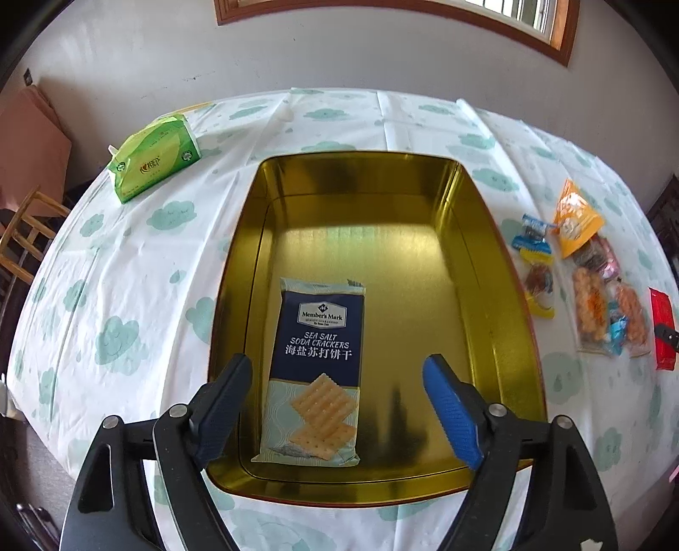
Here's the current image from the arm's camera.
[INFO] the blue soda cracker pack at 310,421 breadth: 52 mm
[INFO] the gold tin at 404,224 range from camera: 219 mm
